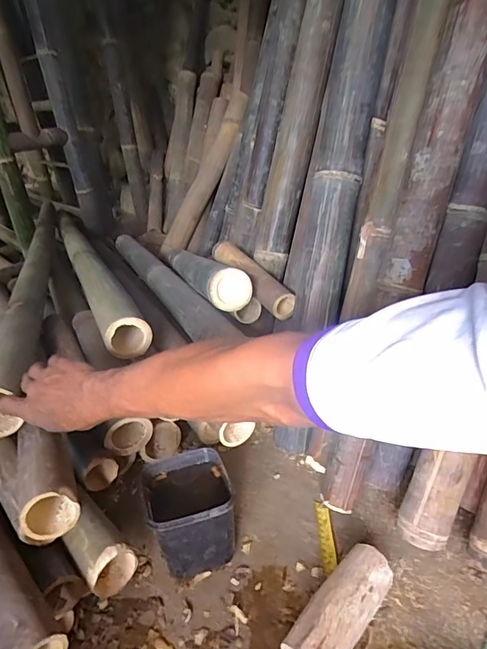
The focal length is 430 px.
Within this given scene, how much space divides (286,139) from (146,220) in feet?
3.701

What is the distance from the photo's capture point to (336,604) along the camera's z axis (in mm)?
476

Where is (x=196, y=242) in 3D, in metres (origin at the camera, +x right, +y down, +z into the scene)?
(-0.167, -0.294, 1.550)

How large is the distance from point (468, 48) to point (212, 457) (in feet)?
1.975

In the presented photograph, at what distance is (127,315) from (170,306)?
0.714 ft

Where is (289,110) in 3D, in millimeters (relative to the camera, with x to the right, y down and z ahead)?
(83, -386, 779)

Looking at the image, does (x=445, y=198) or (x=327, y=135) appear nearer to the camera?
(x=445, y=198)

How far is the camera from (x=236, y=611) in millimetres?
533

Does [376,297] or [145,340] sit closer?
[376,297]

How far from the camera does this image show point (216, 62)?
169.8 cm

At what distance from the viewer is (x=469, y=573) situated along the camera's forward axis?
54.7 centimetres

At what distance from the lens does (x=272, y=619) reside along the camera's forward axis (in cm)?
52.3

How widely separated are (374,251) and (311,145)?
0.302 meters

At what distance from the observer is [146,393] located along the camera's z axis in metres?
0.402

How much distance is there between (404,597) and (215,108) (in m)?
1.568

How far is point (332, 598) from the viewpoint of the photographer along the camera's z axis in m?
0.482

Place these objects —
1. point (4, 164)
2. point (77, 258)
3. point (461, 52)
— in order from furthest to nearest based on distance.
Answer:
point (4, 164) > point (77, 258) > point (461, 52)

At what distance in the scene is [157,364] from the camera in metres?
0.401

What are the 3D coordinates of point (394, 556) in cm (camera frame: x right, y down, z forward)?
(20.1, 30.9, 57.6)

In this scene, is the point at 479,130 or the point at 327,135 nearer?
the point at 479,130

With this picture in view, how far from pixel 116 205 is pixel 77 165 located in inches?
32.31

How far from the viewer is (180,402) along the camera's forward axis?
37.7 centimetres

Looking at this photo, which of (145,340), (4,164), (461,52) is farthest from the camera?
(4,164)
